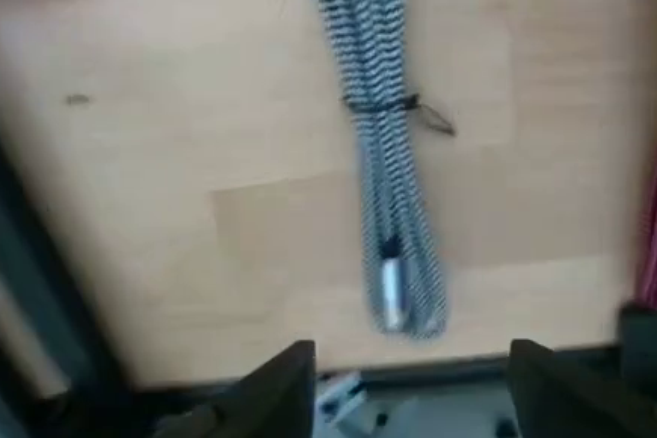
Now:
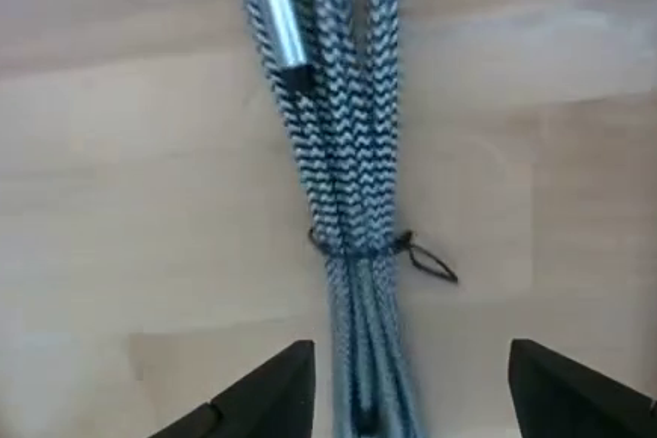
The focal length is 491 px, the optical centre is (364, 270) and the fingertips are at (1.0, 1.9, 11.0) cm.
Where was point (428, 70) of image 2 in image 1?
out of view
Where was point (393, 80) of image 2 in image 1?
out of view
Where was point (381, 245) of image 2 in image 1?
[395, 100]
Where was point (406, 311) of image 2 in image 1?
[418, 160]
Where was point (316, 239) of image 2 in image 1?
[346, 100]
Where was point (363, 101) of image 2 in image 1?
out of view
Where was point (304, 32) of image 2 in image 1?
out of view
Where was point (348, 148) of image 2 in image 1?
[368, 22]
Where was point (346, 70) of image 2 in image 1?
out of view
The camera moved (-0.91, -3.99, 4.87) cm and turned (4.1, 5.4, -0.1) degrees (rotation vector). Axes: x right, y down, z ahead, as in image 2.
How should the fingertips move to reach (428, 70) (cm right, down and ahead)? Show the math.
Match in image 1: out of view, so can't triangulate
Depth by eye ≈ 11.7 cm
Right of the camera = (x - centre x) * depth / focal length = (428 - 364) * 11.7 / 491 = 1.5 cm
Down from the camera = (y - centre y) * depth / focal length = (70 - 270) * 11.7 / 491 = -4.8 cm
Offset = (right, down, depth) - fingertips = (1.5, -4.8, 11.7) - (1.0, 1.9, 11.0) = (0.5, -6.7, 0.7) cm
Is that point where the fingertips would close? no
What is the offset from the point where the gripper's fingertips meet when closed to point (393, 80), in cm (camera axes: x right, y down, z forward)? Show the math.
Match in image 1: out of view, so can't triangulate
Depth by eye ≈ 10.9 cm
Right of the camera = (x - centre x) * depth / focal length = (393 - 364) * 10.9 / 491 = 0.6 cm
Down from the camera = (y - centre y) * depth / focal length = (80 - 270) * 10.9 / 491 = -4.2 cm
Offset = (right, down, depth) - fingertips = (0.6, -4.2, 10.9) - (1.0, 1.9, 11.0) = (-0.4, -6.1, -0.1) cm
Is that point where the fingertips would close? no
